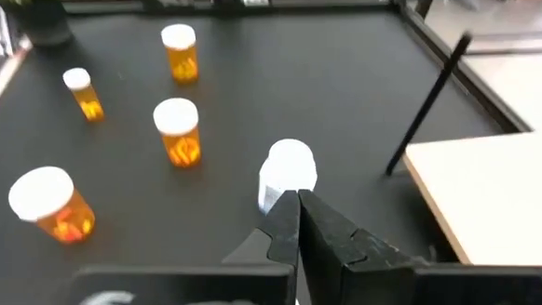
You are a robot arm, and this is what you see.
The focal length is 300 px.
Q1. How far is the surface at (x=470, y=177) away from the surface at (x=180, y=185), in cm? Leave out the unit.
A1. 30.9

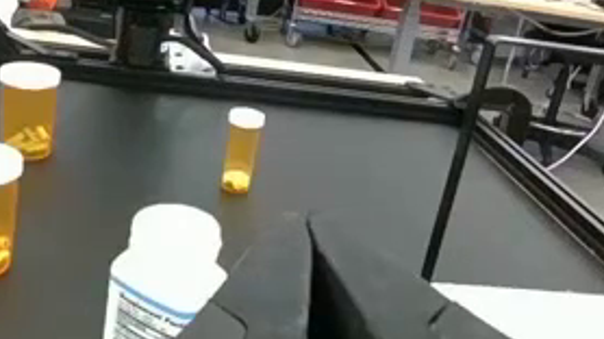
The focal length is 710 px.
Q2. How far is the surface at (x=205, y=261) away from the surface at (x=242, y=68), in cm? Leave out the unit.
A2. 51.2

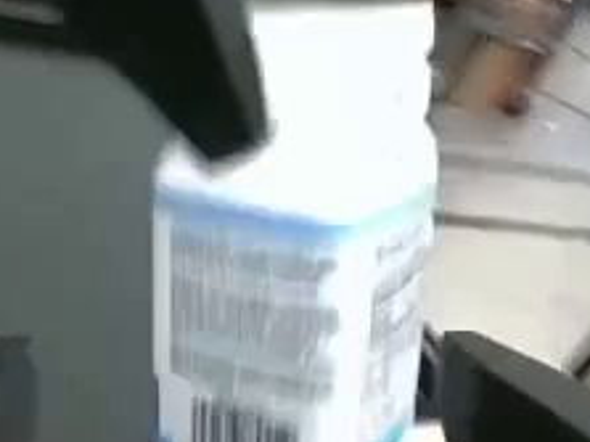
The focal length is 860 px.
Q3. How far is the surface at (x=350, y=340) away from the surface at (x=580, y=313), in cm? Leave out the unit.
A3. 271.7

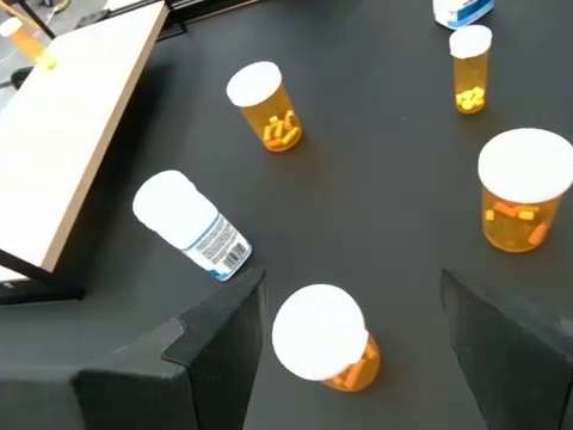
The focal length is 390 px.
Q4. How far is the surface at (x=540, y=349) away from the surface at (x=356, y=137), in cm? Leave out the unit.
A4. 28.4

